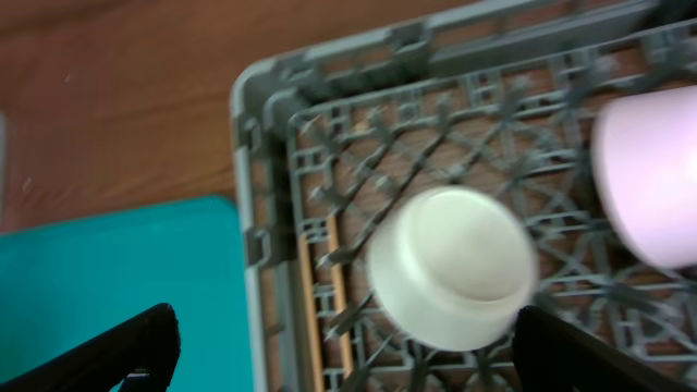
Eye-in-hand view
Would the white bowl at column 451, row 259 make it through a 5 cm-wide passage?
Answer:
no
which one closer to camera, the white bowl at column 451, row 259 or the dish rack at column 352, row 129?
Answer:
the white bowl
